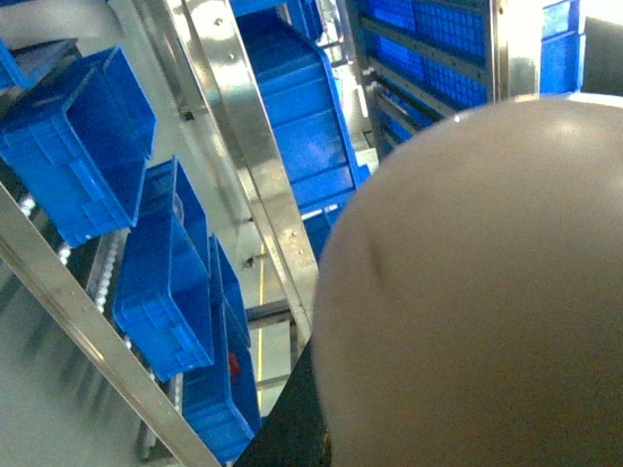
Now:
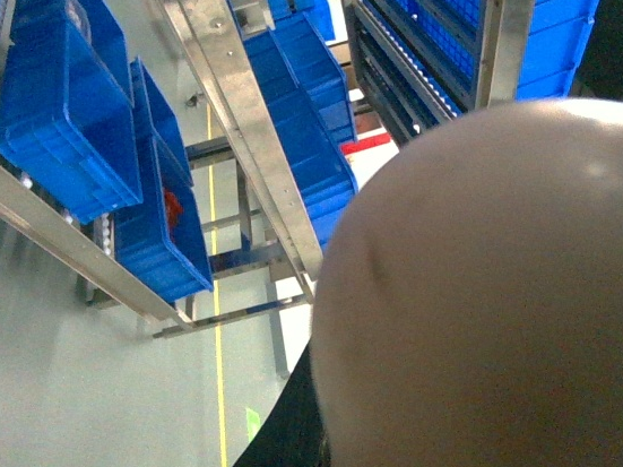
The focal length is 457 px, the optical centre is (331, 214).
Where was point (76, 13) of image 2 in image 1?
[176, 205]
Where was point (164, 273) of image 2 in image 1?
[221, 432]
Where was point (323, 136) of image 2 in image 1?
hidden
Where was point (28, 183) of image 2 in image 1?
[129, 344]
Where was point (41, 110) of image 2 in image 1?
[149, 286]
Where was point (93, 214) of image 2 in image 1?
[172, 372]
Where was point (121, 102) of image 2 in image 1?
[201, 274]
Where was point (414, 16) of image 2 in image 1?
hidden
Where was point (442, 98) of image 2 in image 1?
hidden
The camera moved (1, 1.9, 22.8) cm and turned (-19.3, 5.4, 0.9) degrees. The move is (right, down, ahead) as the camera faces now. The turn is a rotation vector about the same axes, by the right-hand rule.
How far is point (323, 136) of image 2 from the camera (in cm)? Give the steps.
Match in image 1: hidden, so can't triangulate
Depth by eye ≈ 134.9 cm
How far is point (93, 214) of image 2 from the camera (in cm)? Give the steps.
Match in image 1: (172, 372)
Lens distortion: small
With the camera's turn undone = (172, 372) rotated by (19.3, -5.4, -0.9) degrees = (134, 217)
Parallax in x = 134 - 93 = 41 px
Pixels from centre = 134 - 331 = -197 px
Depth = (focal length * move right - pixels from centre * move ahead) / parallax = (457 * 1 - (-197) * 22.8) / 41 = (457 - (-4491.6)) / 41 = 4948.6 / 41 = 120.7 cm
